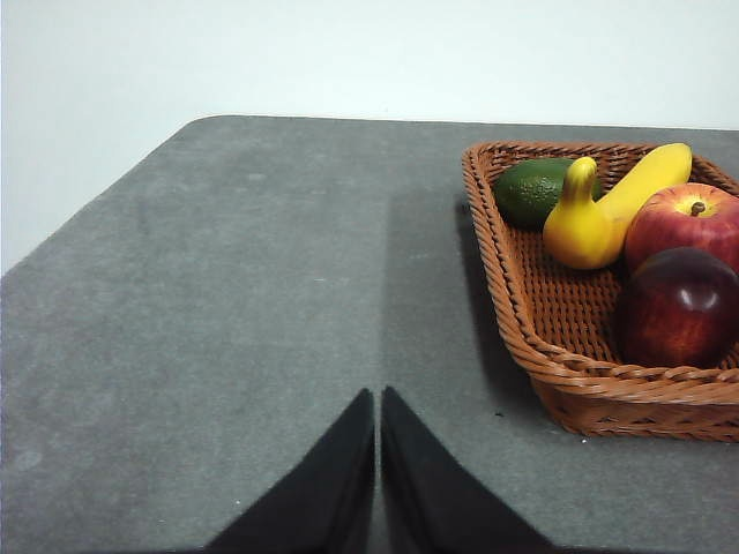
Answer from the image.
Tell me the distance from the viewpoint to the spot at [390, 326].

334 millimetres

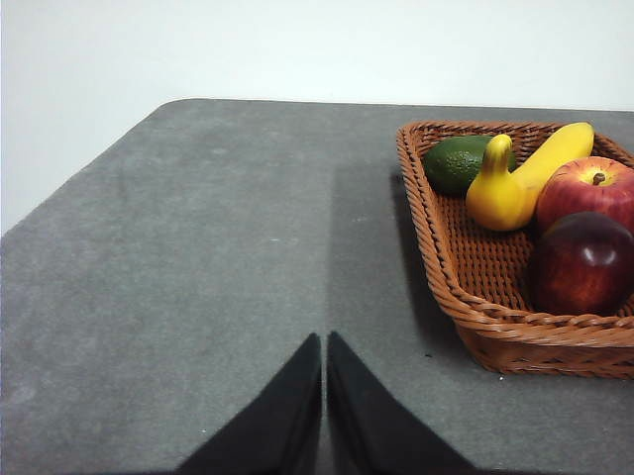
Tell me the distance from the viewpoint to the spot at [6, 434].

225 millimetres

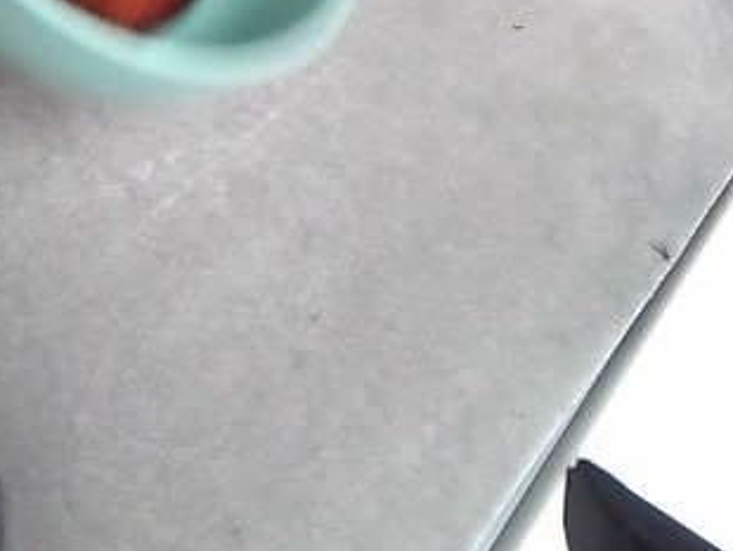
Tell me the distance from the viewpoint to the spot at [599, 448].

379 millimetres

